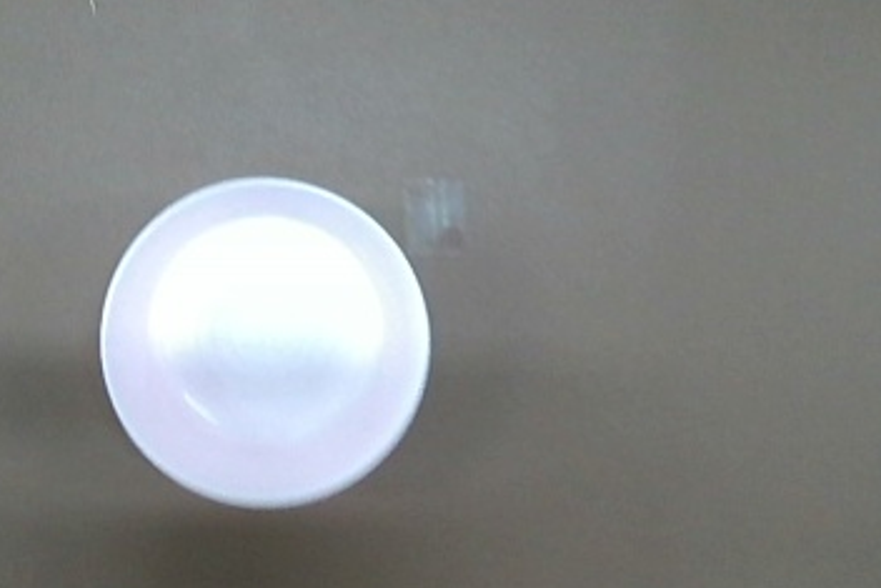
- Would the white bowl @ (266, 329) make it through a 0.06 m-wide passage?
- nope
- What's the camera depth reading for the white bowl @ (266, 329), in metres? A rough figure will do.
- I'd estimate 0.39 m.
